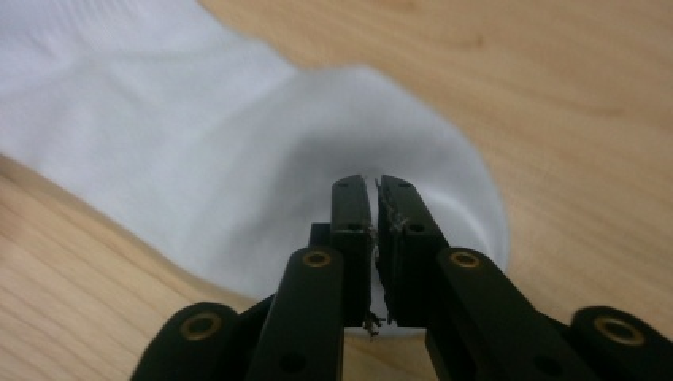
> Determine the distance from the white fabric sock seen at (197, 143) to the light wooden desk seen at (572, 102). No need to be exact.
6 inches.
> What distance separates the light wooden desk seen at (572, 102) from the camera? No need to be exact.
6 inches.
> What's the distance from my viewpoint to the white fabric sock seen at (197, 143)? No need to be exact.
5 inches.
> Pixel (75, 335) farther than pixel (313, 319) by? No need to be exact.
2 inches.
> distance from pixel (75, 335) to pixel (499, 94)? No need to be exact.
7 inches.
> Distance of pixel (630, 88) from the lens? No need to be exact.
6 inches.
